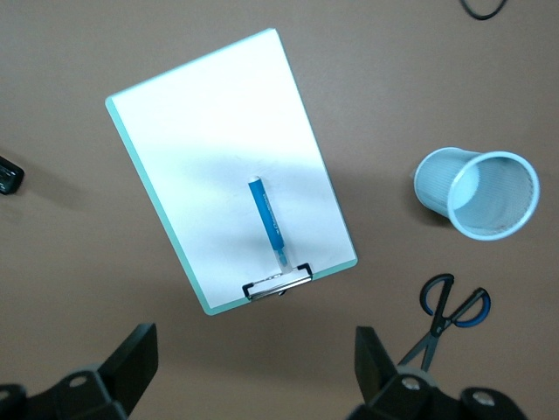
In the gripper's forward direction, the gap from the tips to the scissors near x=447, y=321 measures 0.29 meters.
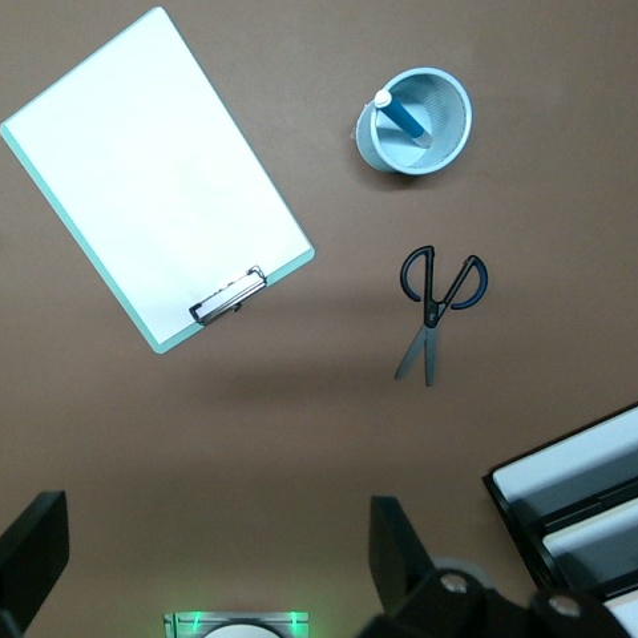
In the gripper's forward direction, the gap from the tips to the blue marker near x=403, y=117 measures 0.33 meters.
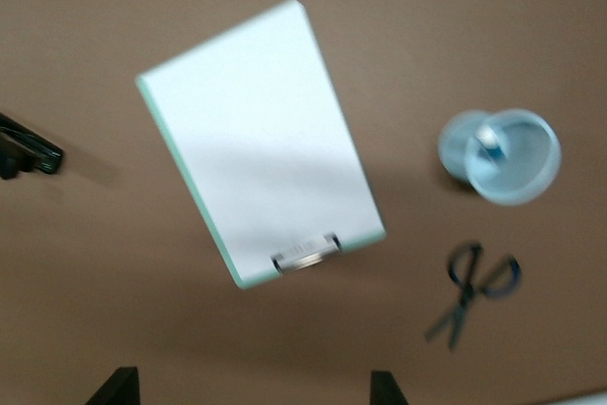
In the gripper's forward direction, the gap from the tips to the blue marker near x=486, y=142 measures 0.23 meters.
